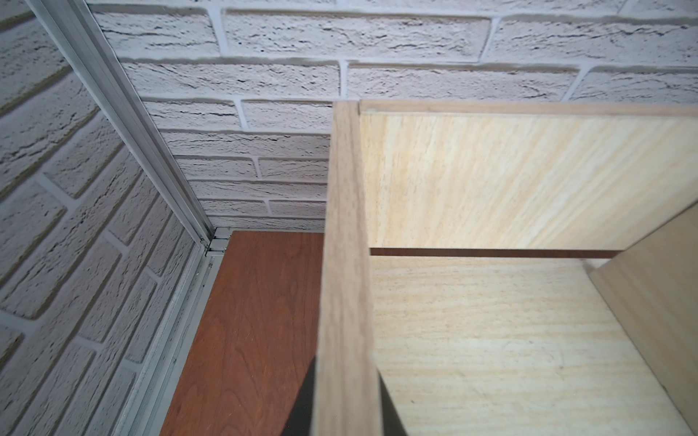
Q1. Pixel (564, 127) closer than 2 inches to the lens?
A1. No.

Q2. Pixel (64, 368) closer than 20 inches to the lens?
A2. Yes.

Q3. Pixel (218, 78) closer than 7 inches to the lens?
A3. No.

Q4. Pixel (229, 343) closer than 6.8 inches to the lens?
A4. No.

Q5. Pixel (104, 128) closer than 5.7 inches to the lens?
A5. No.

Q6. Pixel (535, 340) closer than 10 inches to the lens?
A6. Yes.

